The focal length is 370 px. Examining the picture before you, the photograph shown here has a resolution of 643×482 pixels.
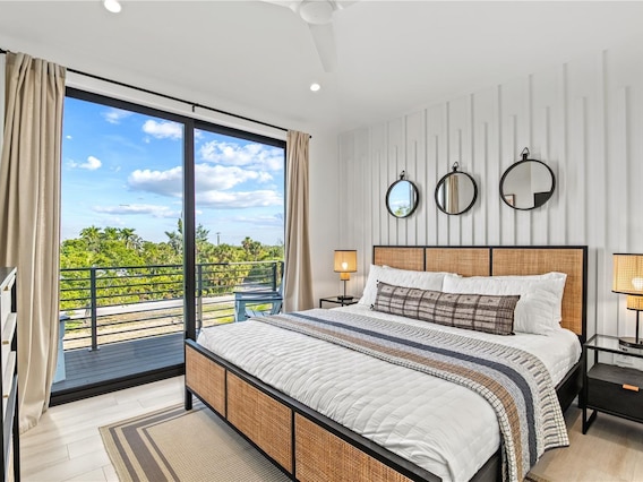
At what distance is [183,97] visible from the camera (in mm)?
3550

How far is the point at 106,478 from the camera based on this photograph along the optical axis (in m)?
2.07

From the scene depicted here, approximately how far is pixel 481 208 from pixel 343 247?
6.29ft

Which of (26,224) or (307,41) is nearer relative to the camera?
(26,224)

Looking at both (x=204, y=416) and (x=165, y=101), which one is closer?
(x=204, y=416)

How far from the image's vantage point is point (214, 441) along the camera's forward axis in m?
2.37

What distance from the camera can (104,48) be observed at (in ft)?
9.73

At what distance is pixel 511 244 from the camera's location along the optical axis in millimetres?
3263

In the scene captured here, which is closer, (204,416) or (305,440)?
(305,440)

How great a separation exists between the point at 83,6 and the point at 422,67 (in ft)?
8.89

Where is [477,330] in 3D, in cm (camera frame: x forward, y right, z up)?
(266, 114, -66)

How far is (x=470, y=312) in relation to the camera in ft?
8.95

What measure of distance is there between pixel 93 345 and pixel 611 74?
16.7 ft

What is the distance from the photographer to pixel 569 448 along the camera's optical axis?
2.22m

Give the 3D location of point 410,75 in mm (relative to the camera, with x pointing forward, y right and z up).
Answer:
(3546, 862, 1602)

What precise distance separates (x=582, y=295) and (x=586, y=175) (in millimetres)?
938

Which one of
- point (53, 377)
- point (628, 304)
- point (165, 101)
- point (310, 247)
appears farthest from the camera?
point (310, 247)

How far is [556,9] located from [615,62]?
2.01 ft

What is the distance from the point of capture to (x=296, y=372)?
1.91 m

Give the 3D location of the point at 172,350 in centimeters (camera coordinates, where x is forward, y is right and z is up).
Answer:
(408, -161, -118)

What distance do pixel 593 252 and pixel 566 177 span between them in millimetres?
637

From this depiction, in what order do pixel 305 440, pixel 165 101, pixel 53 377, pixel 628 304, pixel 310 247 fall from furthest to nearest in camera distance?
pixel 310 247 > pixel 165 101 > pixel 53 377 > pixel 628 304 > pixel 305 440

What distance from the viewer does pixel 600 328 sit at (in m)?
2.76
